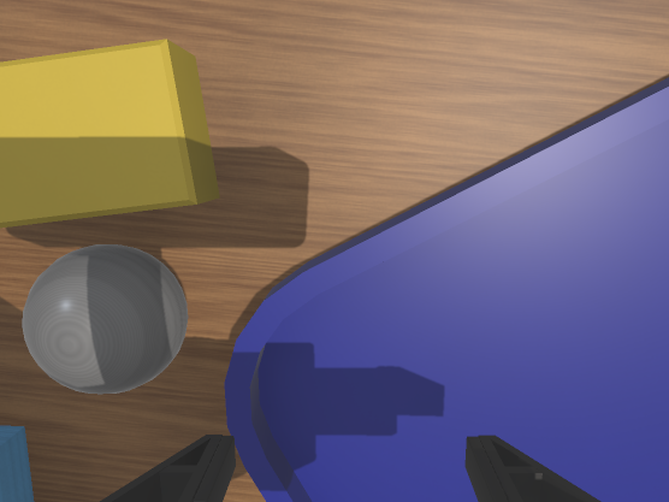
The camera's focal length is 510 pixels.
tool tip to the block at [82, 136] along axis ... 1.3 in.
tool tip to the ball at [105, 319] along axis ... 0.7 in.
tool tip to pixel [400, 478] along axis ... 2.0 in.
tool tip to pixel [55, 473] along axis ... 2.2 in.
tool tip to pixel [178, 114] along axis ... 1.3 in.
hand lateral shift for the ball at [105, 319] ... 2.2 in to the left.
